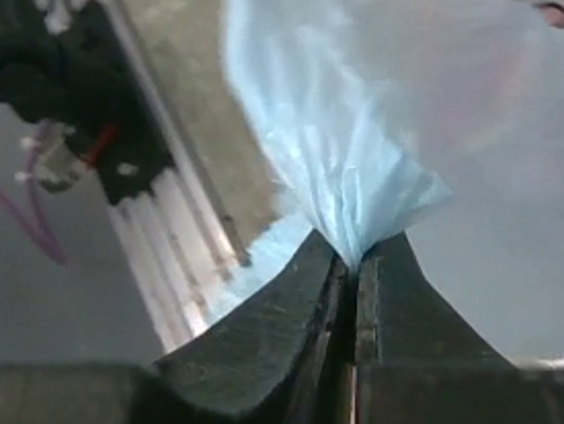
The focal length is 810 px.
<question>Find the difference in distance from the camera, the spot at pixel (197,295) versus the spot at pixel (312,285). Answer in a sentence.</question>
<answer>The gap is 52 centimeters.</answer>
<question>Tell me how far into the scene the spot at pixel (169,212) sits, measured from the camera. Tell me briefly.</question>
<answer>Approximately 65 centimeters.</answer>
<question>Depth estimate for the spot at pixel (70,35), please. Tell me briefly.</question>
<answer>Estimated at 75 centimeters.</answer>
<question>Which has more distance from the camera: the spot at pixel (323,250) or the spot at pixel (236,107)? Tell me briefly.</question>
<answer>Farther: the spot at pixel (236,107)</answer>
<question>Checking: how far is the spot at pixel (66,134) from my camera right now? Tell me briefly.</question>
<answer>72 centimeters from the camera.</answer>
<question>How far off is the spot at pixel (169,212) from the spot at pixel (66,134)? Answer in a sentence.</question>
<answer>I'd say 13 centimeters.</answer>
